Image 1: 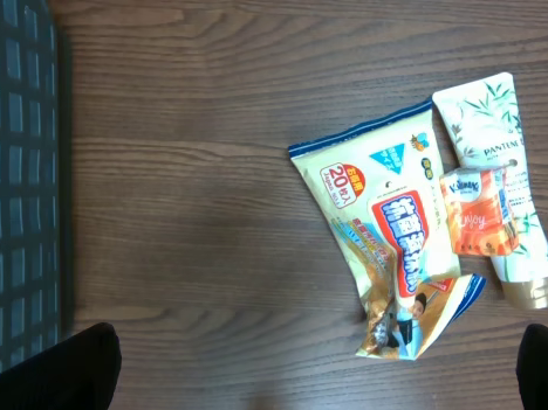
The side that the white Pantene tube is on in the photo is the right.
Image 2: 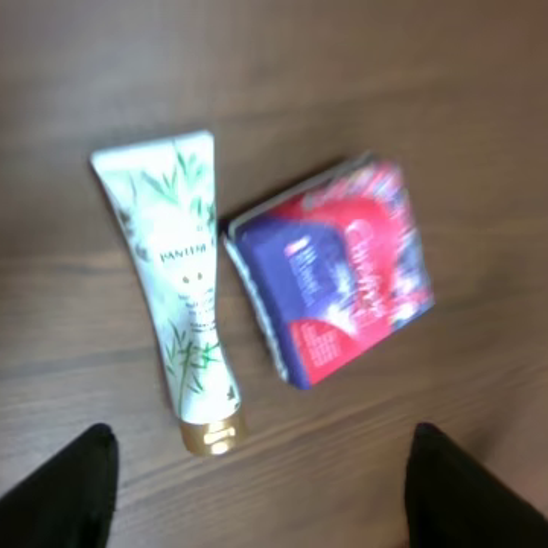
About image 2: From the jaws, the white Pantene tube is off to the left as seen in the photo.
